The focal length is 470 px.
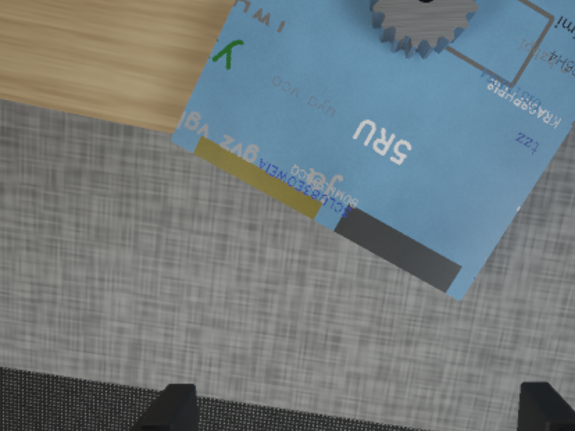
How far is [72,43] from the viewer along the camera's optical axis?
21.8 centimetres

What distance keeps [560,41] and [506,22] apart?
0.02 metres

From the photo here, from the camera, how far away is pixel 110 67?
0.22m

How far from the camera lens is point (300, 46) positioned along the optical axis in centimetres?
17.7

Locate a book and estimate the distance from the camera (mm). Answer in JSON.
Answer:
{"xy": [436, 117], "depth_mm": 173}

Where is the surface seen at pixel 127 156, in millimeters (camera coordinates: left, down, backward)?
(70, -26, -222)

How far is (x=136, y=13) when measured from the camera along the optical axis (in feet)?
0.69

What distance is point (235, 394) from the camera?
23.2cm

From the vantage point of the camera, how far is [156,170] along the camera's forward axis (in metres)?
0.22

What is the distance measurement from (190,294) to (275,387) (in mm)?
61

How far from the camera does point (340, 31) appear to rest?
0.570ft

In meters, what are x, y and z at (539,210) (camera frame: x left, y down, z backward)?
(-0.111, -0.002, -0.197)

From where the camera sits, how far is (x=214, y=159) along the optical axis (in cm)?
18.8
